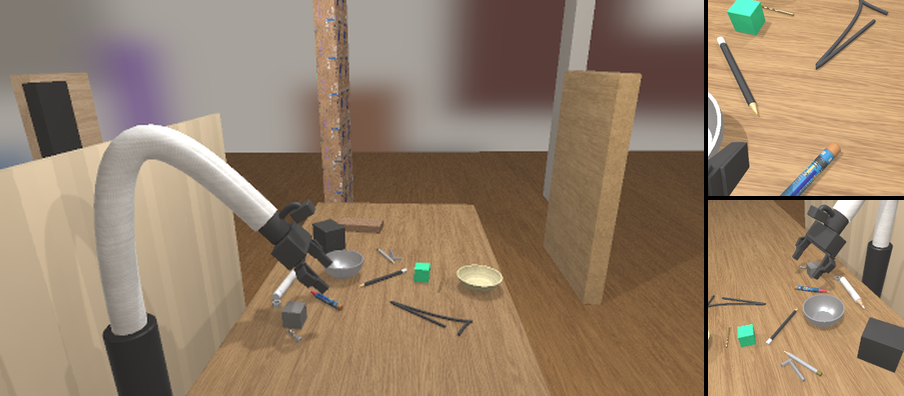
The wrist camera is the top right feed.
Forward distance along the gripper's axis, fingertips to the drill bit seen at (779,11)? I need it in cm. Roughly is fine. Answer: approximately 21 cm
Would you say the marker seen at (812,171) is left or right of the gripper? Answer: left
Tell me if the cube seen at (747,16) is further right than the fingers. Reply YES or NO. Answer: NO
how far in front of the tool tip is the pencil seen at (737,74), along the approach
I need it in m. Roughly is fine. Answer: approximately 0.11 m
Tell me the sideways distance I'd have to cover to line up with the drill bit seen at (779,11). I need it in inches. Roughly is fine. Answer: left 3 in
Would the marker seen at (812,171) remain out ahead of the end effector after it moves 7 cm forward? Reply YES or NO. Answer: NO
